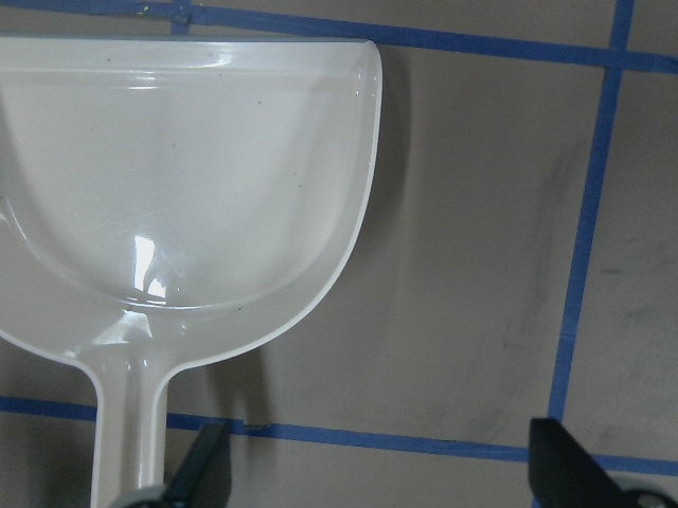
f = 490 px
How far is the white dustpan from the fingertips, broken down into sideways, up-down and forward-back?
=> Left by 102 millimetres, up by 88 millimetres, forward by 128 millimetres.
